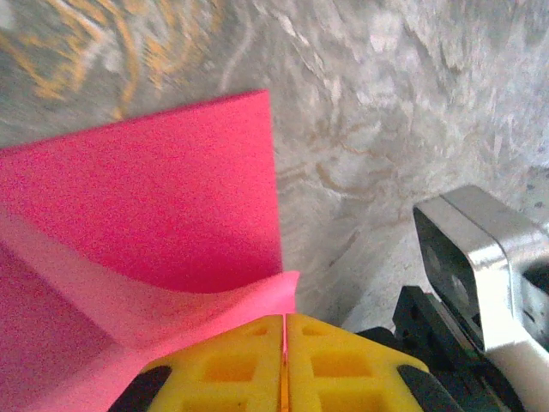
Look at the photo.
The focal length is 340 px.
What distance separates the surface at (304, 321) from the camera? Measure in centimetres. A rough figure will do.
8 centimetres
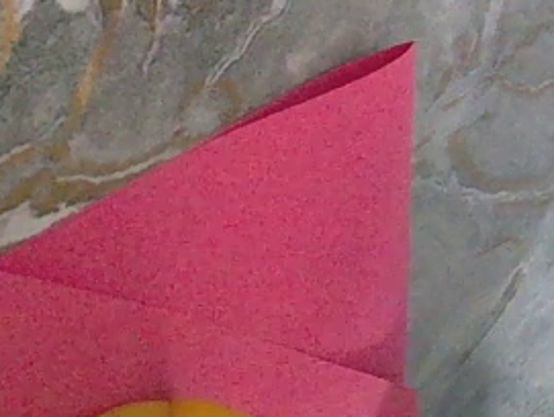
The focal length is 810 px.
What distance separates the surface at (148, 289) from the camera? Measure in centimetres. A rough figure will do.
9 centimetres
